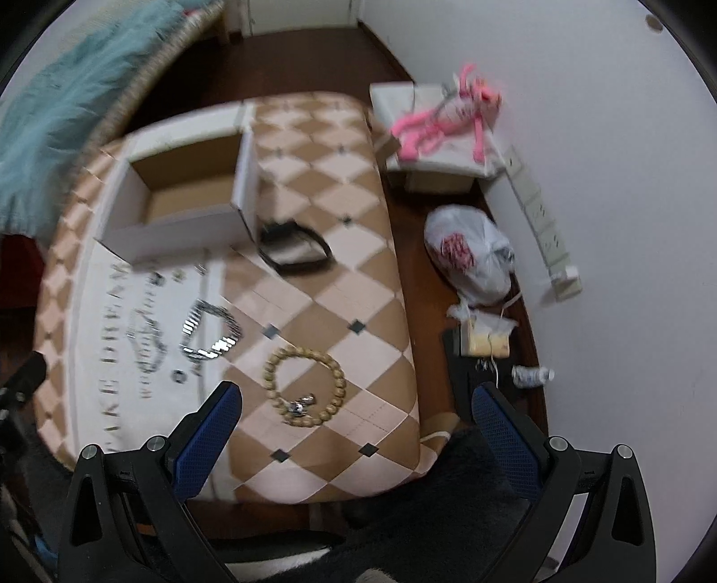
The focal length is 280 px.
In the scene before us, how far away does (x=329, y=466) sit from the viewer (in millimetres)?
229

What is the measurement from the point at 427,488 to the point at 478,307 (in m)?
0.617

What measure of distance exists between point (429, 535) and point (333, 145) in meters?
0.481

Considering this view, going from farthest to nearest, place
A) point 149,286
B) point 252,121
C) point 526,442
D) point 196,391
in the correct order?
point 252,121 → point 149,286 → point 196,391 → point 526,442

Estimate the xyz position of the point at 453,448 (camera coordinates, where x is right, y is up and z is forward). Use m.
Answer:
(0.121, -0.176, 0.294)

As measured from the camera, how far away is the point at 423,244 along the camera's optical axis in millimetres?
813

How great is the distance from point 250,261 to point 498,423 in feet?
0.886

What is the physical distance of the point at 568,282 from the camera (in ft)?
1.724

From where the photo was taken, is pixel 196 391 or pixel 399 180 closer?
pixel 196 391

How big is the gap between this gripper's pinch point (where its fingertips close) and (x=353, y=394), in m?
0.132

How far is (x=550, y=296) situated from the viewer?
23.54 inches

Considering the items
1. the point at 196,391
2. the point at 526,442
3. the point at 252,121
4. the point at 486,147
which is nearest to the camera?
the point at 526,442

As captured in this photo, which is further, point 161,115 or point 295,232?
point 161,115

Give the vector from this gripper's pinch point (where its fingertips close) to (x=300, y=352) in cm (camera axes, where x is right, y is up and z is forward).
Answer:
(-5.4, -0.8, 12.7)

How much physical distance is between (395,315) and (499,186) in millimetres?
702

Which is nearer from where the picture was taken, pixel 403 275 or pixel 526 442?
pixel 526 442

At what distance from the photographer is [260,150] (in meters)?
0.325

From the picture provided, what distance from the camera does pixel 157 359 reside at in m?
0.236

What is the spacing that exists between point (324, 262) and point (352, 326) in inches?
2.79

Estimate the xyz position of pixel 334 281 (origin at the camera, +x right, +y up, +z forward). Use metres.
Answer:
(-0.022, 0.024, 0.281)

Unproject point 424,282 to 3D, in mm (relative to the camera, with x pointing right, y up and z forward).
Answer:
(197, 65, 779)

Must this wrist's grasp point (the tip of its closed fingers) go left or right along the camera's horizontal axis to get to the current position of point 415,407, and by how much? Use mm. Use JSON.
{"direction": "right", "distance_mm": 58}

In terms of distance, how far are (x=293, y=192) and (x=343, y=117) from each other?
0.568 feet

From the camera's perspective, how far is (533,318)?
2.228 ft

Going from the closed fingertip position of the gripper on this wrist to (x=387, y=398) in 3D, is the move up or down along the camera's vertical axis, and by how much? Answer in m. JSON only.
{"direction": "down", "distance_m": 0.053}

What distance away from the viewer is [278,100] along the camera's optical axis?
36.3 cm

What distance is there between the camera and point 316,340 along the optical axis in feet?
0.861
